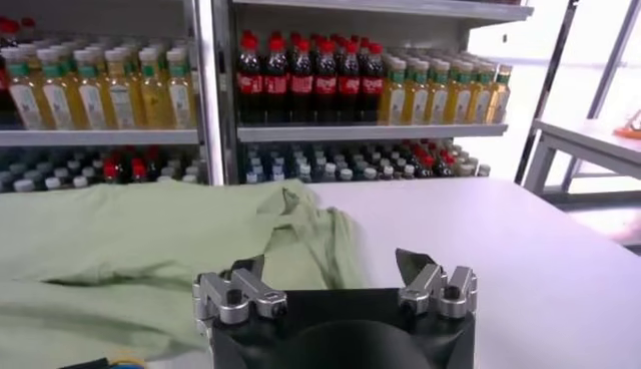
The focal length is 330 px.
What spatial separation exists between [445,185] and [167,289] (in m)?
0.385

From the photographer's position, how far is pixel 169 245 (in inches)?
12.84

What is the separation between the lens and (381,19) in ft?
4.007

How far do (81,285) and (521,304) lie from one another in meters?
0.375

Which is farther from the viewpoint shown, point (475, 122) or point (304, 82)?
point (475, 122)

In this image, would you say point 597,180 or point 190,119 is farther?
point 597,180

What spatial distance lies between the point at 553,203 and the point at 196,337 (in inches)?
100.28

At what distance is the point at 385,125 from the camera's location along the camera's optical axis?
1.014 meters

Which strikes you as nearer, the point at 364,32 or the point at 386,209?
the point at 386,209

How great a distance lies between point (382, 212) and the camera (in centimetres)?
40.8

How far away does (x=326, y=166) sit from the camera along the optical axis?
103.9cm

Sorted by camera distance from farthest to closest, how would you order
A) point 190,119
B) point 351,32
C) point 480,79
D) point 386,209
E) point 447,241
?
point 351,32 → point 480,79 → point 190,119 → point 386,209 → point 447,241

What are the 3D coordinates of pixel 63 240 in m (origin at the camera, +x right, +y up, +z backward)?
(-0.257, -0.051, -0.324)

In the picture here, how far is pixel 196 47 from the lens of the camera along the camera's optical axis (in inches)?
29.05

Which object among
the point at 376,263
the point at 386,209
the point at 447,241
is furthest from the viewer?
the point at 386,209

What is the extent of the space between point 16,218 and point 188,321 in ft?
0.848

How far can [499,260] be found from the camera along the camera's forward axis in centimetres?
33.5

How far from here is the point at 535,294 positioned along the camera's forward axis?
0.958 ft

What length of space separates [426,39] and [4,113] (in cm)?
134.8

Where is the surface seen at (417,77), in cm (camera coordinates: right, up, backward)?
(27.9, 33.2, -99.4)

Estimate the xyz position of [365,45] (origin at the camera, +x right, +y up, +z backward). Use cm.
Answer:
(13.1, 46.0, -106.8)

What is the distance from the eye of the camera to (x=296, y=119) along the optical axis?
978mm

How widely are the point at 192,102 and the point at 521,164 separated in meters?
1.019
